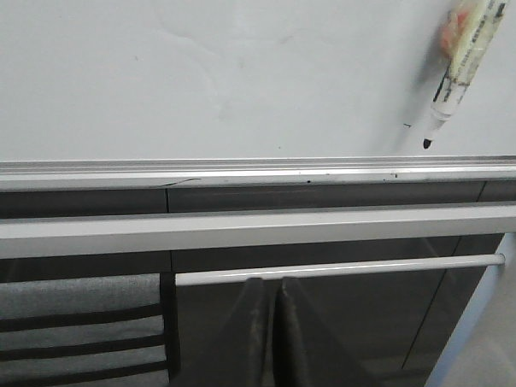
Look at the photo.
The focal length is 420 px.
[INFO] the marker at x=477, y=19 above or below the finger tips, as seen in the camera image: above
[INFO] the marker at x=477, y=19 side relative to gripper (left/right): right
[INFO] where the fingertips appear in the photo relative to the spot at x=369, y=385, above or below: above
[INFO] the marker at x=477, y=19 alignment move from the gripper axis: right 0.110 m / up 0.077 m
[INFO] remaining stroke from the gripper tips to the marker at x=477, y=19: 0.143 m
